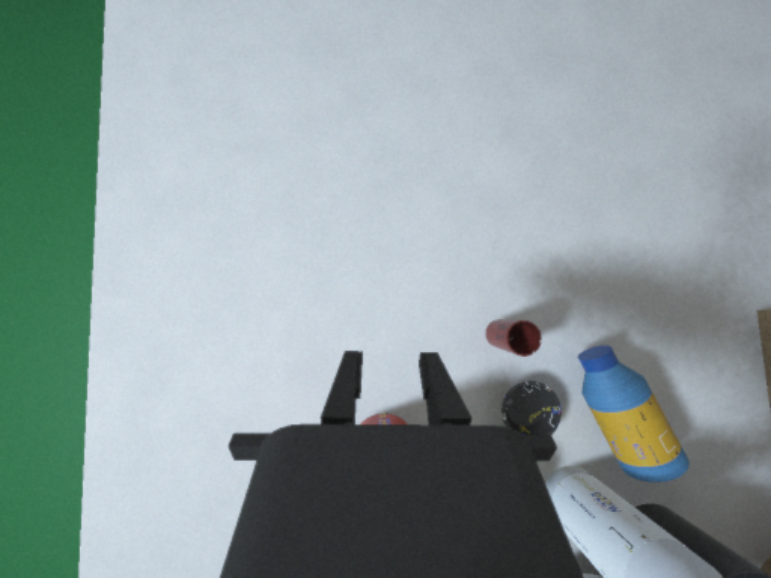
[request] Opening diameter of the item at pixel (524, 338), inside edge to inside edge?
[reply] 1.1 inches
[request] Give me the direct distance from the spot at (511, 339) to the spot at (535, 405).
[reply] 2.8 inches
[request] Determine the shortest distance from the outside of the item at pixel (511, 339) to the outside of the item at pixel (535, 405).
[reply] 1.3 inches
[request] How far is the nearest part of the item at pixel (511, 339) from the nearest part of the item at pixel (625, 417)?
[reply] 2.2 inches
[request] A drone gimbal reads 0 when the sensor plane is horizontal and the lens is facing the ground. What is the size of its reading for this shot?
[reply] 4 degrees
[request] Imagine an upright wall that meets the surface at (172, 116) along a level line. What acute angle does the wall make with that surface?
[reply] 90 degrees
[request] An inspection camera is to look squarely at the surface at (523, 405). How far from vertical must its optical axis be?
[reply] 0 degrees
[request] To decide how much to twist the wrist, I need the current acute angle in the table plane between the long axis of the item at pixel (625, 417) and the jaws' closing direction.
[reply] 62 degrees
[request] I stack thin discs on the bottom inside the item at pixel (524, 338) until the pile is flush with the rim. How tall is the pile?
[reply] 2.0 inches
